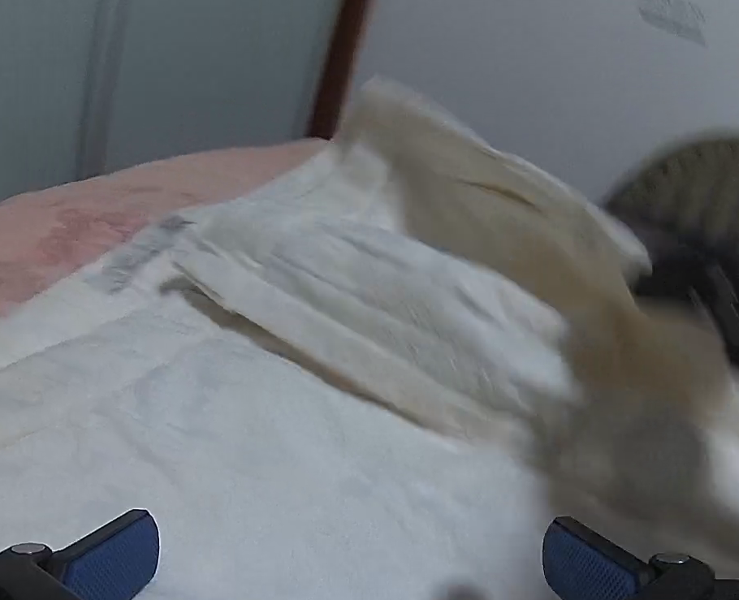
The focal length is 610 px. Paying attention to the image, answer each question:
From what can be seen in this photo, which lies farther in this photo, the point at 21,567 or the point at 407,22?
the point at 407,22

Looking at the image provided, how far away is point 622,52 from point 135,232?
1.39 meters

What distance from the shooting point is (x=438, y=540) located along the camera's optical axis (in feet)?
0.59

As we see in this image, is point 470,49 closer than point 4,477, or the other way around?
point 4,477

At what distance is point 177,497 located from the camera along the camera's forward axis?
161mm

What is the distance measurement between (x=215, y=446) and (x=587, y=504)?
0.14m

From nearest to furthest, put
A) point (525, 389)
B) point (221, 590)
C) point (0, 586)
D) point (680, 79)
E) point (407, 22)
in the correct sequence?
point (0, 586), point (221, 590), point (525, 389), point (680, 79), point (407, 22)

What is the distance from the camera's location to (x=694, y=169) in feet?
4.20

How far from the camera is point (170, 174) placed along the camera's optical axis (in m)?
0.43

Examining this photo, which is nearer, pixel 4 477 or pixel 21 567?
pixel 21 567

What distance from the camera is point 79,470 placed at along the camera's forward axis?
0.505 ft

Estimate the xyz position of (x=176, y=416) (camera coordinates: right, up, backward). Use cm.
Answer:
(-6.5, -3.8, -19.3)

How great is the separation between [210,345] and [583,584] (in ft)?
0.57

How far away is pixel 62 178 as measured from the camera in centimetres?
78.9

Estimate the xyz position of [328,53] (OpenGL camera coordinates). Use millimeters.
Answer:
(-105, 659, -1512)

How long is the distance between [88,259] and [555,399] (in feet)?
0.73

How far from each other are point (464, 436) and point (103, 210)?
0.776ft

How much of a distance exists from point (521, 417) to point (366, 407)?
2.46 inches

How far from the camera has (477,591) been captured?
164mm

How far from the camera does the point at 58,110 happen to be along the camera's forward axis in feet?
2.41

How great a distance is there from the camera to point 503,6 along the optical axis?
138.9 cm

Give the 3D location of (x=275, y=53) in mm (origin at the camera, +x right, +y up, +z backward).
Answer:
(-206, 556, -1270)

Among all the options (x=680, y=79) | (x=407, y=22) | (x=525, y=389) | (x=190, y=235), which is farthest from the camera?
(x=407, y=22)
